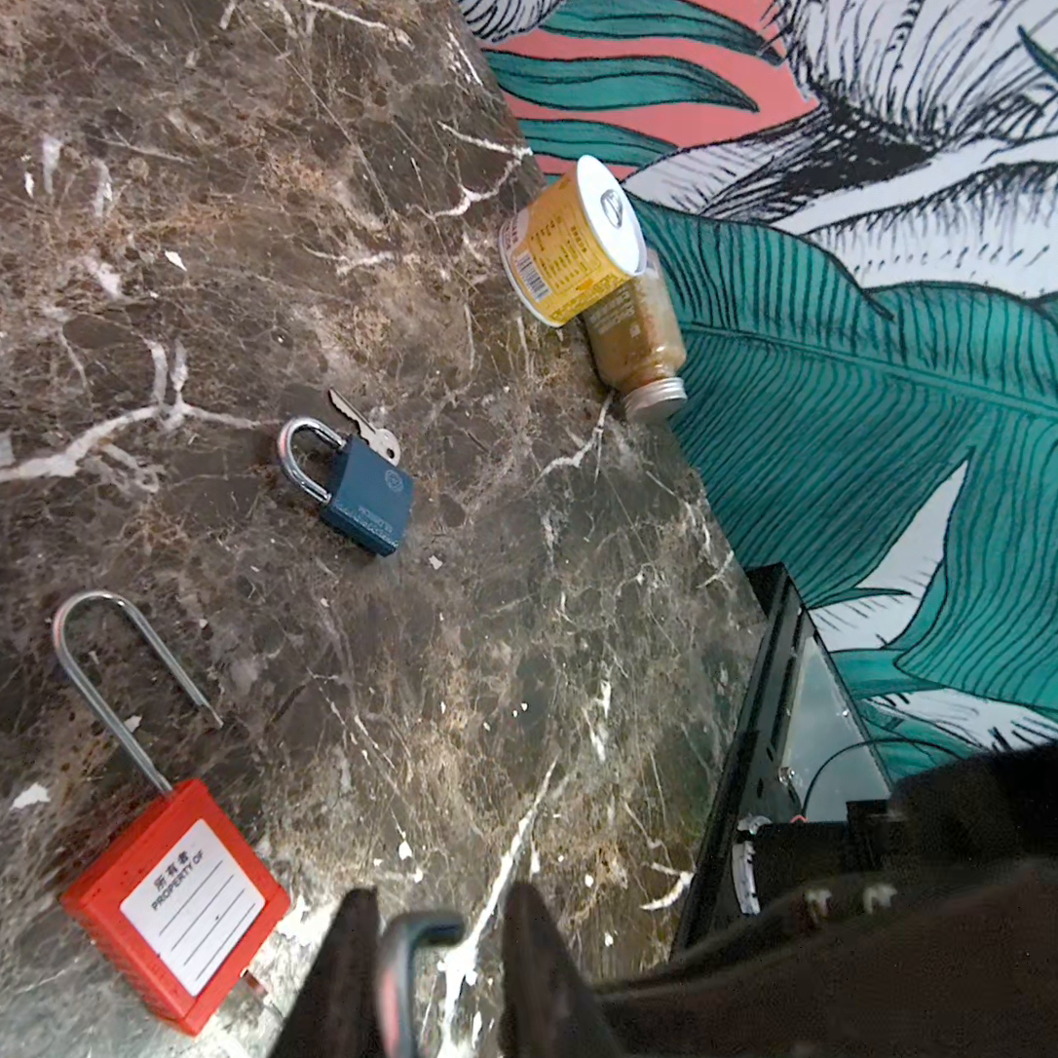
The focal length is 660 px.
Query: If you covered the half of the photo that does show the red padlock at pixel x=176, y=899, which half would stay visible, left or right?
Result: right
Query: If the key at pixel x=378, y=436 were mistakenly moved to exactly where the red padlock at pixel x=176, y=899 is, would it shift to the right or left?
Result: left
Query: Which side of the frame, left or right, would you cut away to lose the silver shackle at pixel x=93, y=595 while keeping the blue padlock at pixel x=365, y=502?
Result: left
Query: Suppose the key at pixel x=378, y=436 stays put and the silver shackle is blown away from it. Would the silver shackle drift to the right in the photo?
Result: no
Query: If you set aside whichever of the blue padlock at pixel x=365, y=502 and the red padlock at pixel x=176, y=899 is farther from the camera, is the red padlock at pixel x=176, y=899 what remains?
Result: yes
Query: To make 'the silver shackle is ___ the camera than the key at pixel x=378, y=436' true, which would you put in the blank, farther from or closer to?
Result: closer to
